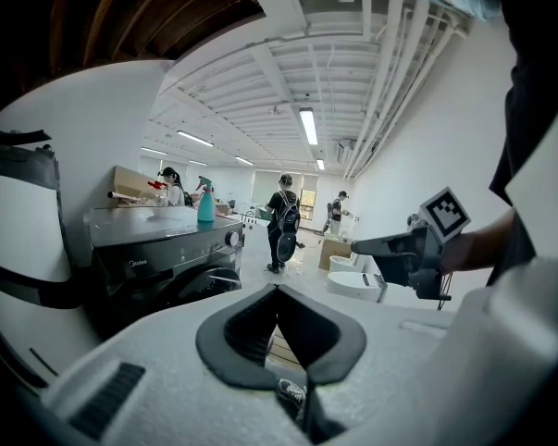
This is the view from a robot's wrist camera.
Input: what is distance between point (290,133) and point (257,278)
Answer in centimeters. Leave out the unit.
Output: 327
Input: what is distance between point (283,148) and point (355,225)
Answer in centimeters. Leave out the unit.
Output: 319
Input: what is distance between point (237,124) and point (340,284)
Answer in centimeters. Leave out the unit.
Output: 377
Input: Tell me how far into the scene point (355,225) sits, measured from the camera. Answer in centimeters. Leave out the unit.
Output: 366
Input: Would you say point (290,133) lies more than 100cm from where the camera is? Answer yes or no.
Output: Yes
Input: Okay, point (340,284) versus point (330,209): which one's closer to the camera?
Output: point (340,284)
Input: Does point (257,278) appear deeper in the image than point (283,148)? Answer yes or no.
Output: No
